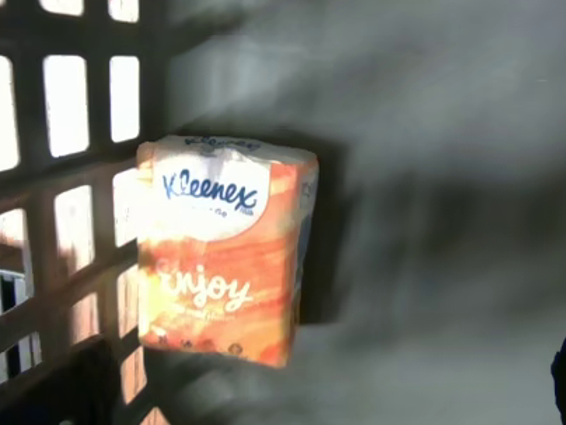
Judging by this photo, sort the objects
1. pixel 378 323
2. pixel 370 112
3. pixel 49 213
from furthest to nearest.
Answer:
1. pixel 378 323
2. pixel 370 112
3. pixel 49 213

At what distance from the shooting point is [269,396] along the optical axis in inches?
7.68

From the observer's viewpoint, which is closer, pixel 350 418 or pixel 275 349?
pixel 275 349

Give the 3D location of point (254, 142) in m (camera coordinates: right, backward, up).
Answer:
(-0.009, -0.154, 0.024)

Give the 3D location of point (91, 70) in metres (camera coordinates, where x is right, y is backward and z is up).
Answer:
(-0.054, -0.134, 0.040)

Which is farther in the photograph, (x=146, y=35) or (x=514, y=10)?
(x=146, y=35)

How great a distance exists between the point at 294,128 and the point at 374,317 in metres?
0.08

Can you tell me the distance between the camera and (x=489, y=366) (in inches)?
6.64

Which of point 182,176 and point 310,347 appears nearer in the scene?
point 182,176

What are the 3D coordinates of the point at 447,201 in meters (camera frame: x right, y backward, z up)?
(0.057, -0.153, 0.004)

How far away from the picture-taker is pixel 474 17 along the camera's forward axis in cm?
13.3

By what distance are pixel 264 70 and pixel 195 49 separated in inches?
0.96

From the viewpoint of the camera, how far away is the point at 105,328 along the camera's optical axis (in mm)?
157

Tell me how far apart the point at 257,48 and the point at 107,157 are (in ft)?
0.19

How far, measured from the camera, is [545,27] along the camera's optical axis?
13.0cm

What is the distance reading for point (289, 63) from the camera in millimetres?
150

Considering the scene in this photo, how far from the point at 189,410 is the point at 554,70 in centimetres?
18.9

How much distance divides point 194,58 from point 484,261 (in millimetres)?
123

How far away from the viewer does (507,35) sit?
0.435 feet

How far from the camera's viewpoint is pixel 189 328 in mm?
155

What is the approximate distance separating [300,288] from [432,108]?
0.08 m

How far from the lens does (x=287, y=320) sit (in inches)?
5.97

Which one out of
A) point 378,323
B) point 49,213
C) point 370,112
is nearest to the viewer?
point 49,213
